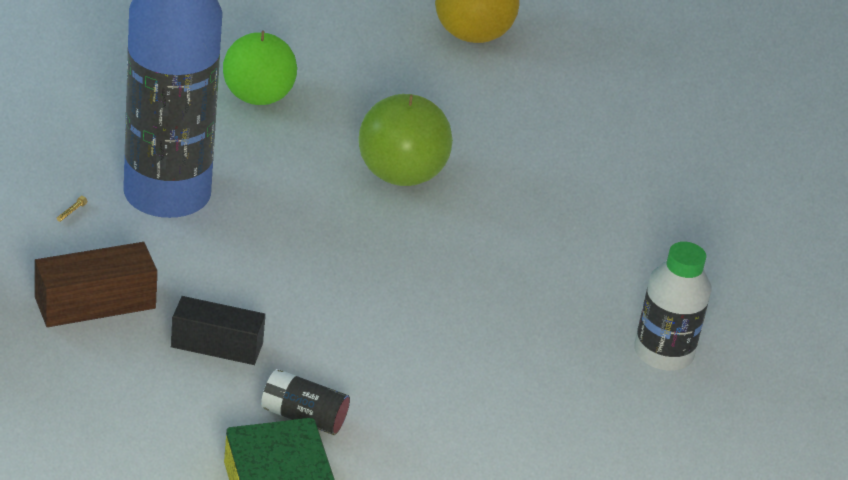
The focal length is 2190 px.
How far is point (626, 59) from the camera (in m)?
2.144
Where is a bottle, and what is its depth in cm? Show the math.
Pixel: (674, 309)
Edge pixels: (645, 298), (705, 313)
Size in the image = √((705 − 645)² + (313 − 298)²) = 62 px
True size ≈ 5.0 cm
Distance from the camera = focal length × true size ÷ size in the image = 2190 × 5.0 ÷ 62 = 176.6 cm
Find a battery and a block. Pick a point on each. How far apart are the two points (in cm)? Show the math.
Battery: pixel (305, 401), depth ≈ 168.2 cm
Block: pixel (217, 330), depth ≈ 173.2 cm
Difference across the image ≈ 8.9 cm
Depth difference = 173.2 − 168.2 = 5.0 cm
Distance = √(difference across the image² + depth difference²) = √(8.9² + 5.0²) = 10.2 cm
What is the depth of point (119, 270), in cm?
175.7
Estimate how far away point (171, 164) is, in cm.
184.3
